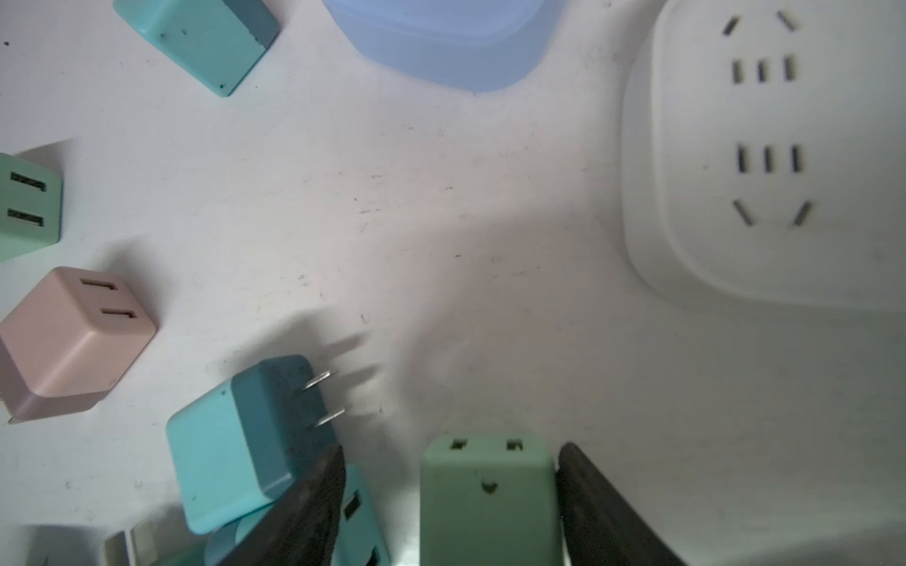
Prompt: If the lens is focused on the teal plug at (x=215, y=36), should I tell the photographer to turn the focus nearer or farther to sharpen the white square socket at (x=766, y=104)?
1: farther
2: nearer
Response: 2: nearer

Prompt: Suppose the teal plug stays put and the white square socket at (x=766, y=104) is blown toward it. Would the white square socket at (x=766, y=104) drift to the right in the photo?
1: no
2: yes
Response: 1: no

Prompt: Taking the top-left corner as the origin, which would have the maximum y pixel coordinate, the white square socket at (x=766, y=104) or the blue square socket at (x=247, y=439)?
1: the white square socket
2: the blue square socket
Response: 2: the blue square socket

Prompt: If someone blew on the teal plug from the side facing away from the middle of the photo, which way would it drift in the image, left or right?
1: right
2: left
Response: 1: right

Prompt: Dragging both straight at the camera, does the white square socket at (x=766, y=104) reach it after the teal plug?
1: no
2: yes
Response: 1: no

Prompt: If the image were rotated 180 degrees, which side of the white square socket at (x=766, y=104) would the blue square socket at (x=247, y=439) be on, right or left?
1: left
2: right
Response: 2: right

